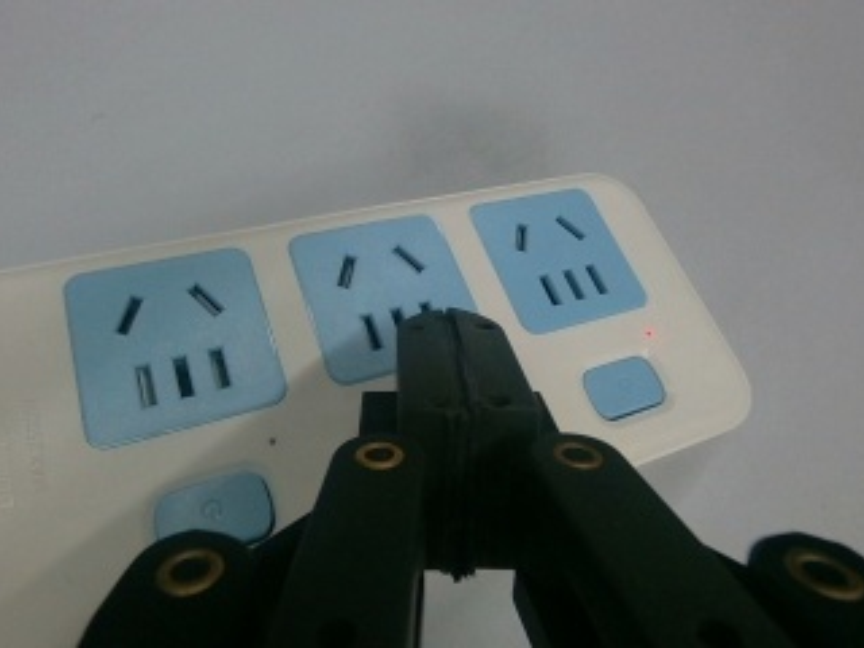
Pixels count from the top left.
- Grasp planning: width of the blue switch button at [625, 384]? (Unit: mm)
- about 11 millimeters
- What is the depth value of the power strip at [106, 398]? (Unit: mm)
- about 100 millimeters
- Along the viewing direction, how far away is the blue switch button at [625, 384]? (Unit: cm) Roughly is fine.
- about 12 centimeters
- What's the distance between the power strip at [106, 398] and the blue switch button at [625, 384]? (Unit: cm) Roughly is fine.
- about 10 centimeters
